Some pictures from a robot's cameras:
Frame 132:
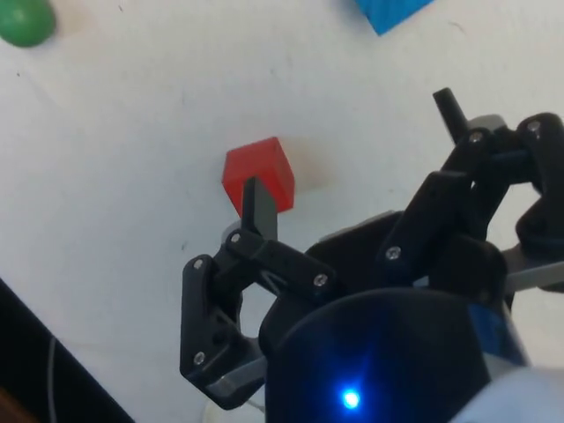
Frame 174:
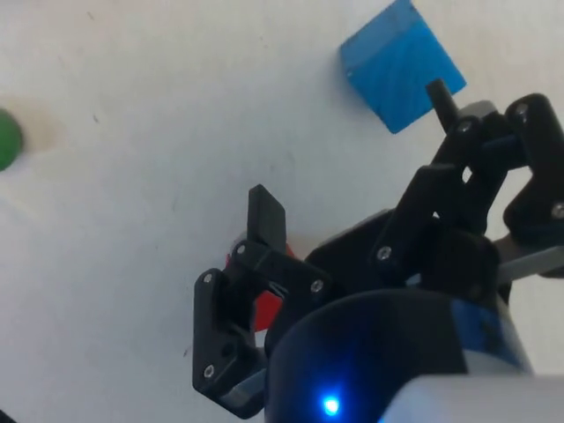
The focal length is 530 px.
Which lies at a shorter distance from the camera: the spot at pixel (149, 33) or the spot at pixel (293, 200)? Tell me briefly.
Looks like the spot at pixel (149, 33).
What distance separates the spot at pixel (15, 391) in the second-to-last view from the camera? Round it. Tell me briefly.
Roughly 90 cm from the viewpoint.
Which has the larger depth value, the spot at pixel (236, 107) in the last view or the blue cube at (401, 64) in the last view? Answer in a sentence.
The spot at pixel (236, 107) in the last view is the more distant one.
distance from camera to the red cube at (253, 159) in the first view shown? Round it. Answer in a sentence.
Its depth is about 47 cm.
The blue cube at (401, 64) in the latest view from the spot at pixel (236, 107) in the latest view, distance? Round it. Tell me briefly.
Roughly 12 cm.
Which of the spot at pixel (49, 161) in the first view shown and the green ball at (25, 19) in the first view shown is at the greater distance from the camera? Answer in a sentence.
That would be the spot at pixel (49, 161) in the first view shown.
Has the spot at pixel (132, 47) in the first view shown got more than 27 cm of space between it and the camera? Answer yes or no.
Yes.
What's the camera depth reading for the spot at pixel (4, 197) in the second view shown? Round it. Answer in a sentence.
The spot at pixel (4, 197) in the second view shown sits about 41 cm away.
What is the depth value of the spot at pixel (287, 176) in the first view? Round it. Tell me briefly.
Estimated at 48 cm.
